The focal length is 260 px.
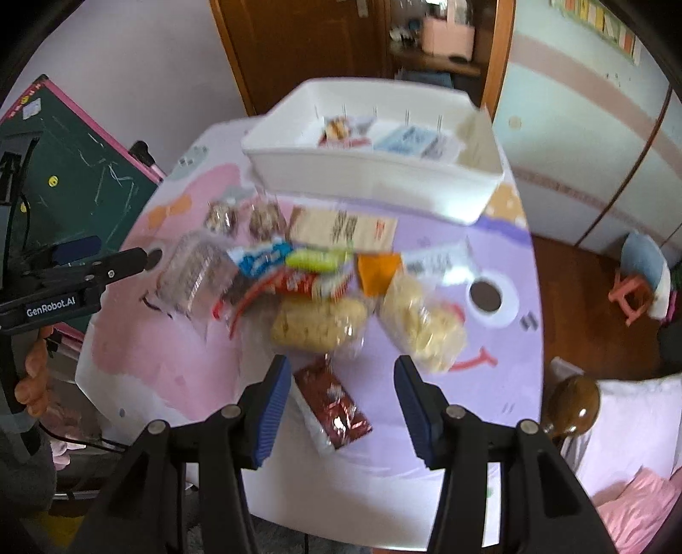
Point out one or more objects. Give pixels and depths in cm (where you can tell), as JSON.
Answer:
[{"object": "white bin", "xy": [375, 188], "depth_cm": 28.0}, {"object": "pale blue pack", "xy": [409, 139], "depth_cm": 33.1}, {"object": "small pink stool", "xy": [635, 294]}, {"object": "yellow puffed snack bag", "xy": [420, 324], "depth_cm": 19.8}, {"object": "dark red packet", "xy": [333, 405], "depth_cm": 20.7}]

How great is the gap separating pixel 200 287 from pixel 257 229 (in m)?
0.092

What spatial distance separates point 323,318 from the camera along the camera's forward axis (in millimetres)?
223

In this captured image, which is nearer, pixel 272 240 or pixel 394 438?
pixel 394 438

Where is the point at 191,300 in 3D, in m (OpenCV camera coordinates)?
(-0.157, 0.008, 0.239)

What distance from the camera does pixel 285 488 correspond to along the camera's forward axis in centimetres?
18.9

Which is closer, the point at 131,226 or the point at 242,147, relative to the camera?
the point at 242,147

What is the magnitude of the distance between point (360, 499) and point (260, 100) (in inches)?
70.83

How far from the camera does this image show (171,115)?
0.779 meters

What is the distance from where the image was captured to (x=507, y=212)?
0.293m

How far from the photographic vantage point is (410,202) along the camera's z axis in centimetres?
28.4

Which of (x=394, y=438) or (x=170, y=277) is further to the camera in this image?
(x=170, y=277)

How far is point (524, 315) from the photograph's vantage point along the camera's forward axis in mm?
234

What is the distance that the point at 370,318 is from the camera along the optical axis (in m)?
0.250

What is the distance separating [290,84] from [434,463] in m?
1.637

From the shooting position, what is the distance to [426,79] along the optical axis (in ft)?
2.786

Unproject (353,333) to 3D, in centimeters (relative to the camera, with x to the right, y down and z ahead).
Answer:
(1.0, 3.4, 22.0)

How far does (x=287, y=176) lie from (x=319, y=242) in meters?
0.103
